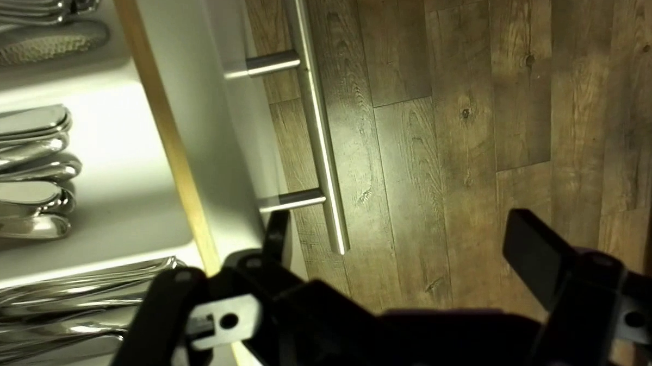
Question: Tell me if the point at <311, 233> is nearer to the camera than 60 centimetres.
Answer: No

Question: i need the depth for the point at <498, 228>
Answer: Approx. 112.7 centimetres

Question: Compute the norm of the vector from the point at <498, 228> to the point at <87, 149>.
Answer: Approx. 110.6 centimetres

